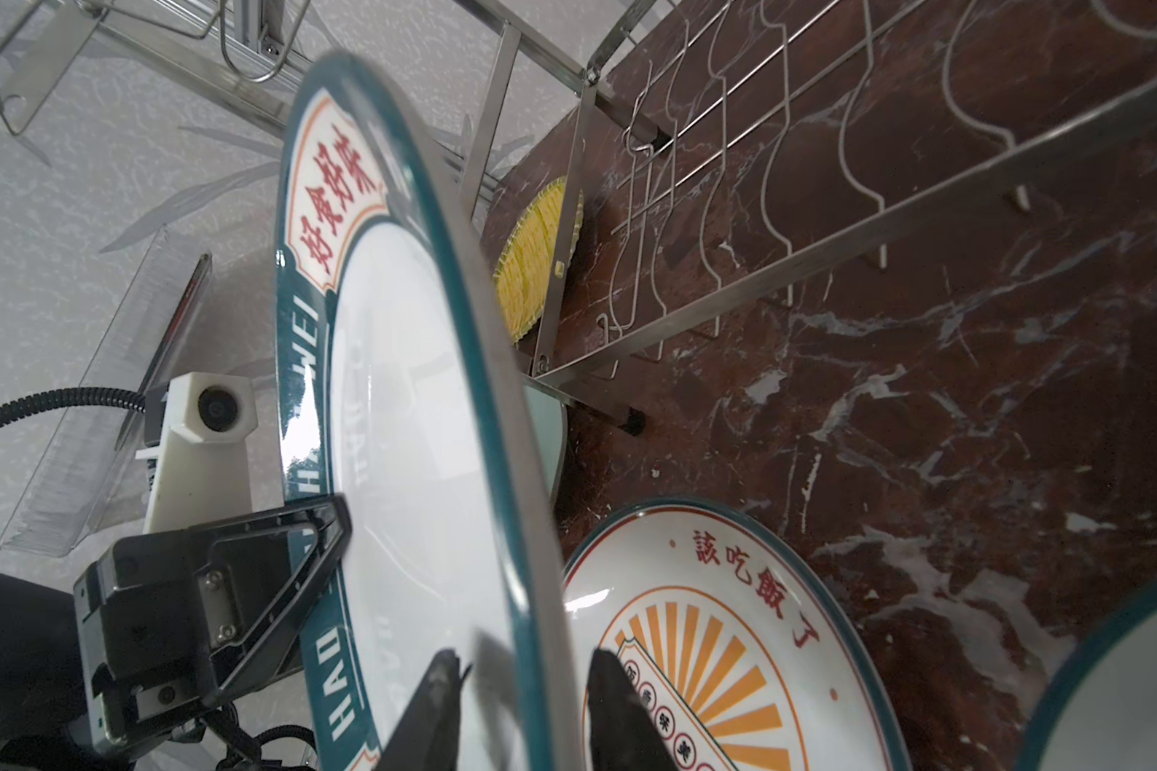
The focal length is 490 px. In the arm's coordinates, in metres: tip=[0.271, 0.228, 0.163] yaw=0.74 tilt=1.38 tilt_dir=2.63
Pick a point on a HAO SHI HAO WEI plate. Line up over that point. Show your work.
HAO SHI HAO WEI plate: at (353, 382)
Going straight down, the gripper lands at: (877, 736)
Offset right in the picture ≈ -0.042 m
Offset up in the picture ≈ 0.086 m
Picture right, in the arm's axes = (cos(yaw), sin(yaw)) = (cos(0.74), sin(0.74)) = (0.738, 0.674)
Picture up, in the arm's axes = (-sin(yaw), cos(yaw)) = (-0.674, 0.738)
Move = offset right × picture right + offset up × picture up = -0.042 × (0.738, 0.674) + 0.086 × (-0.674, 0.738) = (-0.089, 0.035) m
Target = tip + move = (0.271, 0.228) + (-0.089, 0.035) = (0.182, 0.263) m
Distance to move = √((-0.089)² + 0.035²) = 0.096 m
Lined up before moving (within 0.02 m)? 0.096 ≥ 0.02, so no
